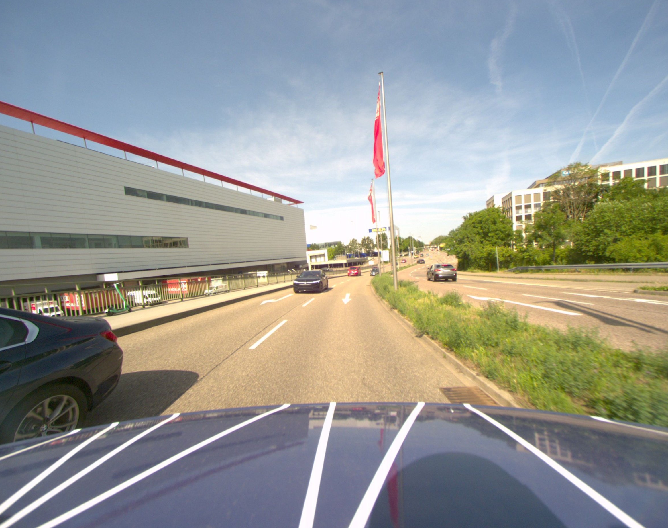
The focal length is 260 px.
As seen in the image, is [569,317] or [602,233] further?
[602,233]

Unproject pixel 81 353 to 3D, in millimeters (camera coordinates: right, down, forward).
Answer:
(-2395, 853, 2438)

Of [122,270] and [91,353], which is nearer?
[91,353]

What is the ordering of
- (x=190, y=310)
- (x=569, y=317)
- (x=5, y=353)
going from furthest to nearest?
(x=190, y=310) > (x=569, y=317) > (x=5, y=353)

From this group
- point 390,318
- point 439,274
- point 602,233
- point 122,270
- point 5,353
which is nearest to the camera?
point 5,353

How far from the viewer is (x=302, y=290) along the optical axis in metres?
16.9

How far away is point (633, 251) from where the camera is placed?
57.1 ft

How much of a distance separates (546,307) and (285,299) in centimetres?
1147

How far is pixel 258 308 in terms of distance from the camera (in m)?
11.7

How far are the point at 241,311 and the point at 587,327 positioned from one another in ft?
35.4

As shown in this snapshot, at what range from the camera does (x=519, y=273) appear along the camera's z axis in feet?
95.6

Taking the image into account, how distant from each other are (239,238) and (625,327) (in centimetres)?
8074

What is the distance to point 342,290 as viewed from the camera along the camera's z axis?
21.8 m

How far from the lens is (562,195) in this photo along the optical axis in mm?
44510

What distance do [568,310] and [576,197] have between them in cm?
4585

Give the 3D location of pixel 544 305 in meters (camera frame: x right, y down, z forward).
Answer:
(7.21, 1.45, 8.92)

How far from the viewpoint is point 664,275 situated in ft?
50.4

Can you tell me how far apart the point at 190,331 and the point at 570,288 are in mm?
18268

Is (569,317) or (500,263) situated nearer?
(569,317)

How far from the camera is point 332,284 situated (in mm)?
27136

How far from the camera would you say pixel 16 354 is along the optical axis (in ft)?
6.67

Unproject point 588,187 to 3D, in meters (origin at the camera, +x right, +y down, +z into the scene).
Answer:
(44.80, -13.37, 46.58)

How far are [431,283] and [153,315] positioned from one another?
19938mm
